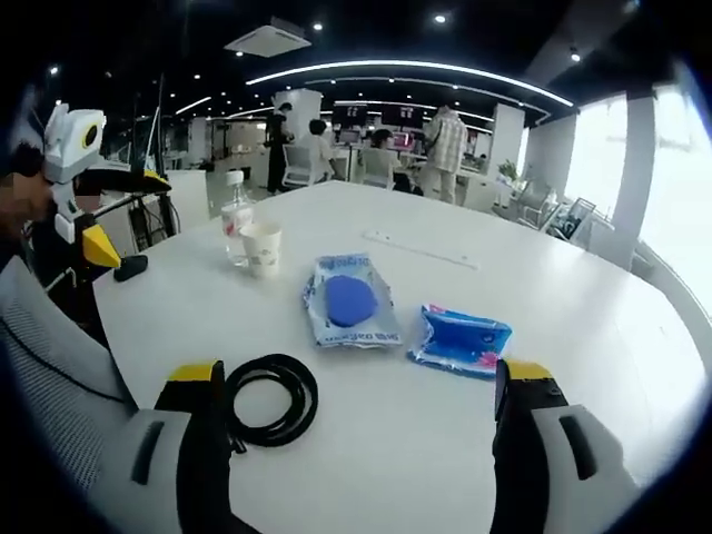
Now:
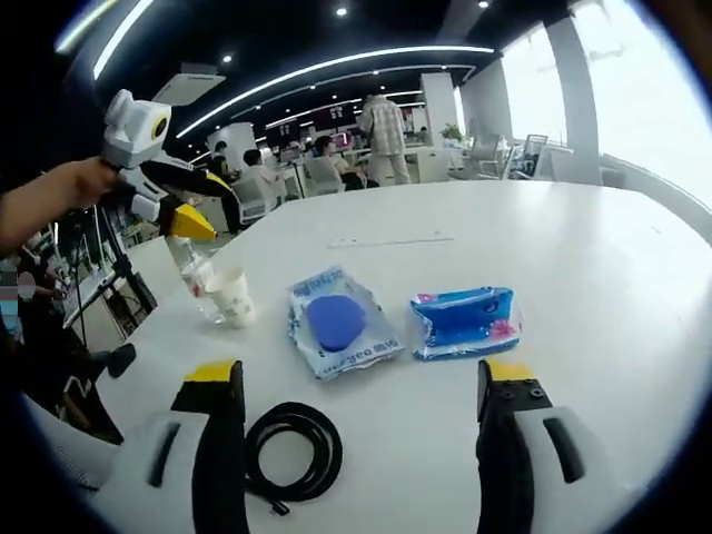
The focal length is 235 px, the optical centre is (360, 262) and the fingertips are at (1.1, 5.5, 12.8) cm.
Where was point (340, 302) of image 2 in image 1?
[359, 286]
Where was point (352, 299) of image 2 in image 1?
[369, 287]
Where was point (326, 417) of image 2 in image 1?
[313, 378]
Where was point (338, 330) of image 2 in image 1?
[349, 310]
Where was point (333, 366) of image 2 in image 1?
[335, 337]
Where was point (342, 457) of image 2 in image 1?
[314, 417]
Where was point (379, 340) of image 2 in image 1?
[382, 330]
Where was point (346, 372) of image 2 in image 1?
[345, 346]
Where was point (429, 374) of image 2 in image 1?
[418, 375]
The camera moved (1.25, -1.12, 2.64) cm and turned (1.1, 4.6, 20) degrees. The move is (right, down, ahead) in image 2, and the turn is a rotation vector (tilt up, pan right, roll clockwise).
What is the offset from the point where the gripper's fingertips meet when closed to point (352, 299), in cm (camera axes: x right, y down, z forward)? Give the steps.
In image 1: (369, 287)
Lens distortion: small
Corrected for the turn = (369, 287) rotated by (-1.1, -4.6, -20) degrees = (359, 290)
Parallax in y = 290 - 299 = -9 px, too small to triangulate
Depth ≈ 34.7 cm
Right of the camera = (x - centre x) * depth / focal length = (352 - 360) * 34.7 / 235 = -1.2 cm
Down from the camera = (y - centre y) * depth / focal length = (299 - 262) * 34.7 / 235 = 5.5 cm
Offset = (right, down, depth) - fingertips = (-1.2, 5.5, 34.7) - (1.1, 5.5, 12.8) = (-2.3, 0.0, 21.9) cm
If I closed now, would that point be between the fingertips? no
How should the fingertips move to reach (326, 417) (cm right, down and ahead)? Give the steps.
In image 1: (313, 378)
Lens distortion: too large to triangulate
Depth ≈ 19.3 cm
Right of the camera ≈ -3.3 cm
Down from the camera ≈ 15.3 cm
Offset = (right, down, depth) - fingertips = (-3.3, 15.3, 19.3) - (1.1, 5.5, 12.8) = (-4.4, 9.8, 6.5) cm
If I closed now, would that point be between the fingertips? no
